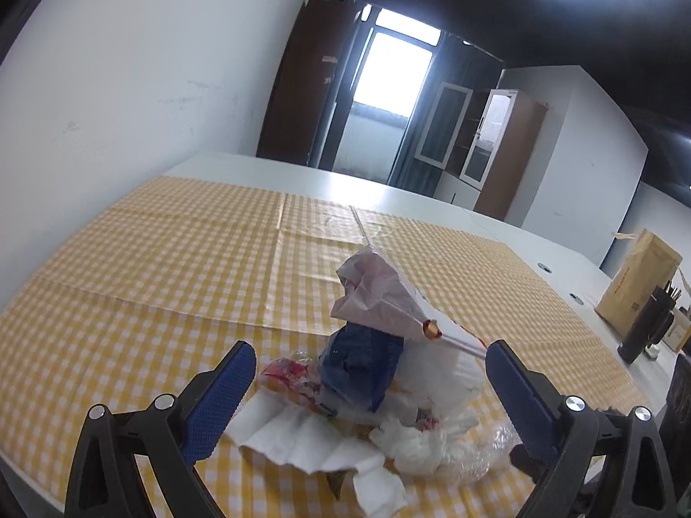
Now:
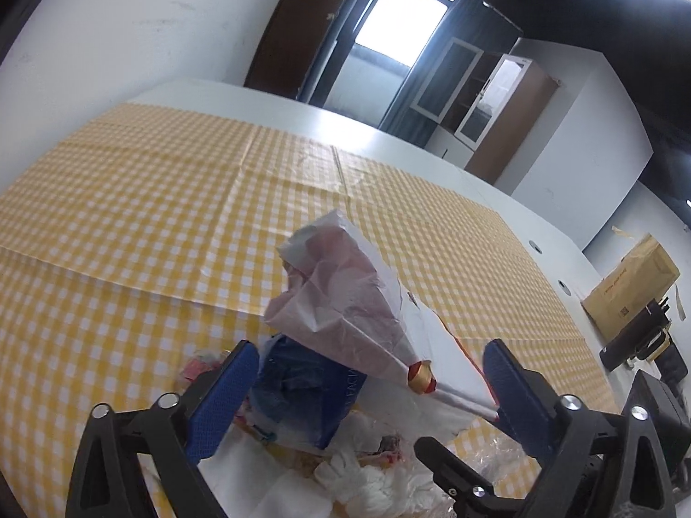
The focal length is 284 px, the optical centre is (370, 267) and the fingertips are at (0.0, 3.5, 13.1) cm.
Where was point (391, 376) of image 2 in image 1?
[413, 333]
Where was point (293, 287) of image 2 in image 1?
[348, 293]
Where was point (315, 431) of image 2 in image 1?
[367, 398]
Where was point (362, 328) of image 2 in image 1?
[393, 304]
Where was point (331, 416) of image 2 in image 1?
[378, 382]
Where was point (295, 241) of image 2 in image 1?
[347, 265]
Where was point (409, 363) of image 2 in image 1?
[423, 321]
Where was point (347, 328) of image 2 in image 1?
[385, 305]
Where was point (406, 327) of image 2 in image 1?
[418, 301]
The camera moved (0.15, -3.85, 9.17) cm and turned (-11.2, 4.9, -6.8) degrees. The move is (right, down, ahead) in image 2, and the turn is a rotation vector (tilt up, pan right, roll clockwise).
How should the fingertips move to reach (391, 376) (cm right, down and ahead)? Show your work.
Match in image 1: (413, 333)
Lens distortion: small
Corrected for the turn = (413, 333) rotated by (11.2, -4.9, 6.8) degrees = (383, 279)
Disparity in y = 279 − 376 = -97 px
Pixels from centre = 279 − 267 = 12 px
Depth = (focal length × move down − pixels from centre × move ahead) ÷ disparity = (284 × (-3.85) − 12 × 9.17) ÷ (-97) = (-1093.4 − 110.04) ÷ (-97) = -1203.44 ÷ (-97) = 12.4 cm
Right of the camera ≈ 1.0 cm
Down from the camera ≈ 5.0 cm
From the fingertips = (right, down, depth) − fingertips = (1.0, 5.0, 12.4) − (0.0, 3.5, 13.1) = (1.0, 1.5, -0.7) cm
Is that point where the fingertips would close? maybe
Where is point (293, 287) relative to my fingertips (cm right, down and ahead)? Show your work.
Match in image 1: (348, 293)
Lens distortion: small
Corrected for the turn = (348, 293) rotated by (11.2, -4.9, 6.8) degrees = (324, 233)
Disparity in y = 233 − 287 = -54 px
Pixels from centre = 233 − 267 = -34 px
Depth = (focal length × move down − pixels from centre × move ahead) ÷ disparity = (284 × (-3.85) − (-34) × 9.17) ÷ (-54) = (-1093.4 − (-311.78)) ÷ (-54) = -781.62 ÷ (-54) = 14.5 cm
Right of the camera = (x − centre x) × depth ÷ focal length = (293 − 370) × 14.5 ÷ 284 = -3.9 cm
Down from the camera = (y − centre y) × depth ÷ focal length = (287 − 267) × 14.5 ÷ 284 = 1.0 cm
From the fingertips = (right, down, depth) − fingertips = (-3.9, 1.0, 14.5) − (0.0, 3.5, 13.1) = (-3.9, -2.5, 1.4) cm
Is that point where the fingertips would close? no
